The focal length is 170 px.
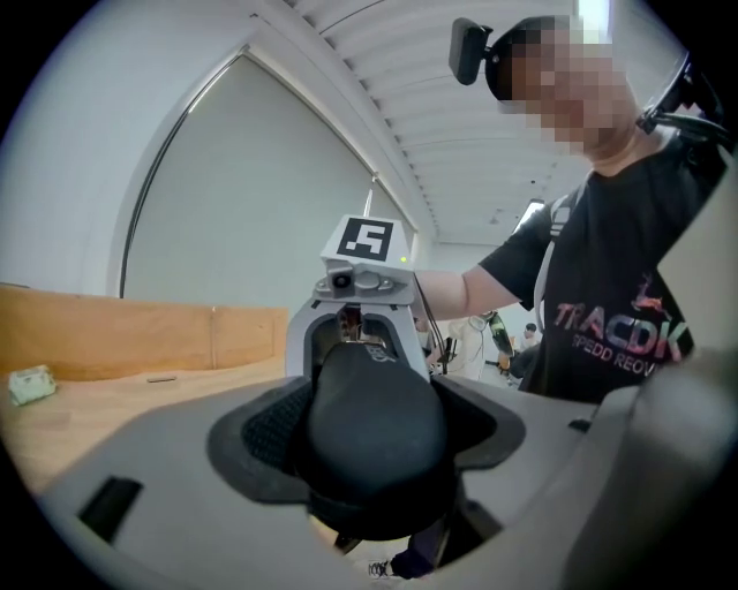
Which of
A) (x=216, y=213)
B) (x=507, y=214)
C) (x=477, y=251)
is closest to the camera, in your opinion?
(x=216, y=213)

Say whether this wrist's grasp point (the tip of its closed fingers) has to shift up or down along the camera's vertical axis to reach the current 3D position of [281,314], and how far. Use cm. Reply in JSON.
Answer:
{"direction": "down", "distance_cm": 6.8}

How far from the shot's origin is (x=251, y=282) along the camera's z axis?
957 millimetres

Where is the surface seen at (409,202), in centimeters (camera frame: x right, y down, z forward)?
(65.6, -145.2, 255.9)

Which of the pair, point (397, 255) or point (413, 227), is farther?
point (413, 227)

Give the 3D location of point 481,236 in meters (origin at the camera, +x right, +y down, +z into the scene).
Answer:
(2.518, -1.257, 3.402)

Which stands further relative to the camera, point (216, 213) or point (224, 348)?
point (216, 213)

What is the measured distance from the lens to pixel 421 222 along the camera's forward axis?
126.23 inches

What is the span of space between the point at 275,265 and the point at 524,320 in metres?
4.363

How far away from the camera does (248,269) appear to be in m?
0.927

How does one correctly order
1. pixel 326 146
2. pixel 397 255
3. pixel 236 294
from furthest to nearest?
pixel 326 146 → pixel 236 294 → pixel 397 255

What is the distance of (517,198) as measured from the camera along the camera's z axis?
1.885 m

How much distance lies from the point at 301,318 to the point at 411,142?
232.7 centimetres

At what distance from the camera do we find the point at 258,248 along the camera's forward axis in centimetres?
96.3

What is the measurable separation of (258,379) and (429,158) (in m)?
2.627

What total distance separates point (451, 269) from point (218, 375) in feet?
13.680

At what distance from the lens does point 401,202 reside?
8.109ft

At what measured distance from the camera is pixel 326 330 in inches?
6.32

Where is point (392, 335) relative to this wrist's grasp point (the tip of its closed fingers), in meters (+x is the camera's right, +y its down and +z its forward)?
(0.013, -0.015, 0.041)

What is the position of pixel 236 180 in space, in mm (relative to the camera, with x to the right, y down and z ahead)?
(-754, -645, 748)

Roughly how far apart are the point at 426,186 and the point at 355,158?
4.303 ft

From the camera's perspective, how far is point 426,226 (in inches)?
134.22

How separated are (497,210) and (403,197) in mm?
1617

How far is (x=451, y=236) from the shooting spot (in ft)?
12.445

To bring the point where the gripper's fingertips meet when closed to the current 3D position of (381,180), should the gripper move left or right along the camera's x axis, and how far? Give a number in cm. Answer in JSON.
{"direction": "right", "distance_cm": 14.5}

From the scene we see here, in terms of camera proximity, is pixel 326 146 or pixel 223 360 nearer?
pixel 223 360

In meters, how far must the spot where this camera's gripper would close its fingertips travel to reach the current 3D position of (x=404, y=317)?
0.064
